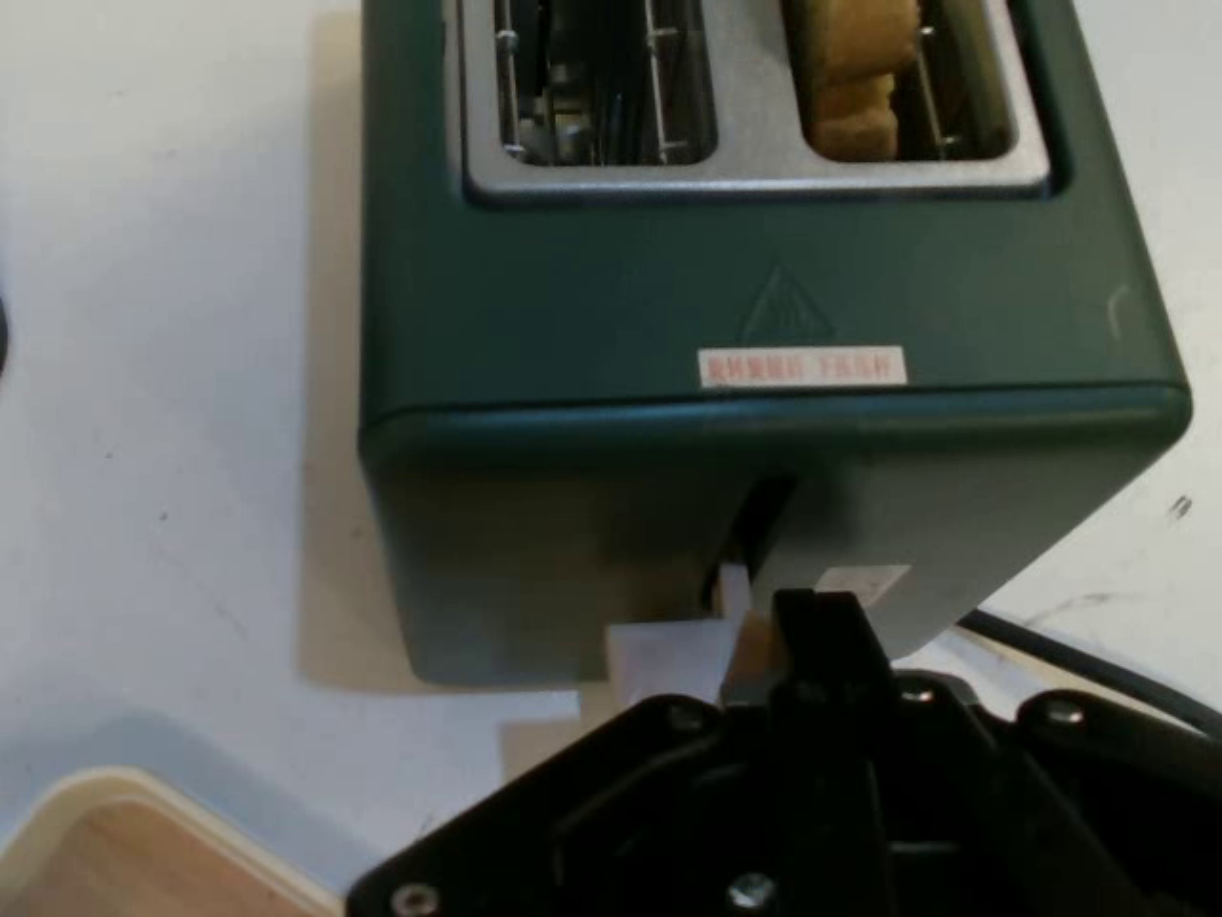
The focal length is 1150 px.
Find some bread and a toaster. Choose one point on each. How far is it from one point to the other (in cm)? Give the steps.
Bread: at (860, 75), depth ~ 18.4 cm
Toaster: at (764, 381), depth ~ 16.6 cm
Gap in the image plane ~ 5.2 cm
Depth gap = 18.4 - 16.6 = 1.8 cm
Straight-line distance = sqrt(gap in the image plane**2 + depth gap**2) = sqrt(5.2**2 + 1.8**2) = 5.5 cm
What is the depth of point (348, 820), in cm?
29.2
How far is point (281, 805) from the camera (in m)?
0.292
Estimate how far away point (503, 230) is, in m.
0.173
